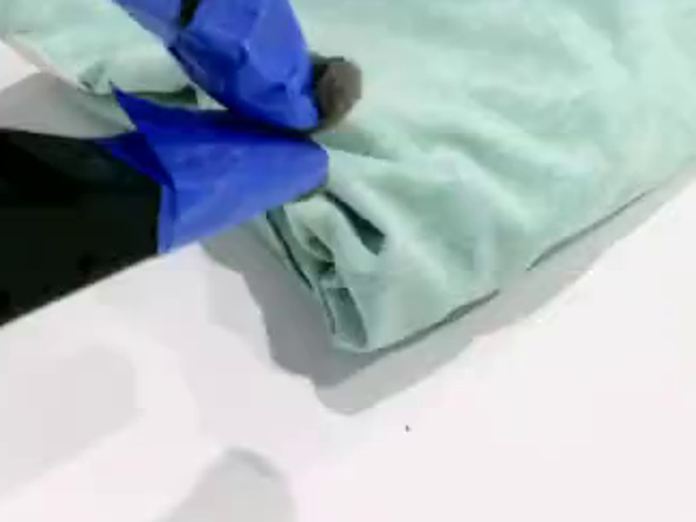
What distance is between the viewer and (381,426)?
15.0 cm

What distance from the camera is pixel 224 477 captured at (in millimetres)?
145

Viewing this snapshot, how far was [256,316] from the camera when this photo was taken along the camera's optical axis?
6.57 inches

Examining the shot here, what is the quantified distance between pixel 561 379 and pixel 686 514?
0.029 m

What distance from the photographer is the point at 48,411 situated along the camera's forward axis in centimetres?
15.6

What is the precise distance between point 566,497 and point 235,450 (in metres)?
0.051

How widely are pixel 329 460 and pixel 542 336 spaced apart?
0.141 feet

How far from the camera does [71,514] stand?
14.3 centimetres

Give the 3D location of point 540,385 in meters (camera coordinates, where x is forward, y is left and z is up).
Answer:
(0.153, -0.032, -0.022)

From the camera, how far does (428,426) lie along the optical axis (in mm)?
149

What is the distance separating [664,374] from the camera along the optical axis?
0.152 metres

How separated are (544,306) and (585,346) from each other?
0.011 metres

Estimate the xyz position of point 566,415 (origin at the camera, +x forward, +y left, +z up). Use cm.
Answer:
(14.8, -3.5, -2.7)

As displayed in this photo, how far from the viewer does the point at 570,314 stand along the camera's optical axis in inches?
6.40

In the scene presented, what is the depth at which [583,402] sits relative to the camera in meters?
0.150

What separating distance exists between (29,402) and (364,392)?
2.13 inches

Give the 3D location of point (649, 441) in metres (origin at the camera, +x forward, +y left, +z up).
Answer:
(0.144, -0.046, -0.030)
